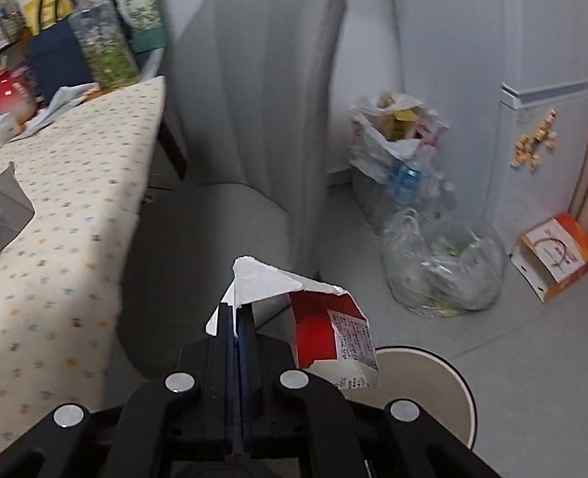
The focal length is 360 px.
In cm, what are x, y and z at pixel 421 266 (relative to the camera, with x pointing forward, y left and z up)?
(91.1, -34.1, -7.4)

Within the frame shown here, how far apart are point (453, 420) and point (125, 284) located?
63.3 centimetres

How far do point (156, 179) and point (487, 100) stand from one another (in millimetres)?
1088

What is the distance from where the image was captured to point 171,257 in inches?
26.81

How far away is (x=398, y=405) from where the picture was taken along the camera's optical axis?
0.243 ft

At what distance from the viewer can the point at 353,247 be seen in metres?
1.22

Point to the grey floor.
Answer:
(551, 373)

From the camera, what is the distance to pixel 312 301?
14.3 centimetres

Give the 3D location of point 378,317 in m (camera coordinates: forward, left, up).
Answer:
(1.016, -0.251, -0.229)

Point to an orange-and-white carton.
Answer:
(557, 256)

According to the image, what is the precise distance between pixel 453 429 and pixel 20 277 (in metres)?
0.59

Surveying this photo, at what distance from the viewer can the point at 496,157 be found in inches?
32.09

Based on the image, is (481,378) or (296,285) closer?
(296,285)

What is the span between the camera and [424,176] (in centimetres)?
96.0

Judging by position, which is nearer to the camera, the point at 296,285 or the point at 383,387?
the point at 296,285

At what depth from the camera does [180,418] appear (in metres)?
0.07

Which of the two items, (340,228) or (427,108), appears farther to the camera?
(340,228)

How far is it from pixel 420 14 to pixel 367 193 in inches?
24.72

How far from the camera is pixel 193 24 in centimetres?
66.0

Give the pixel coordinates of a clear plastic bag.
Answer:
[443, 265]
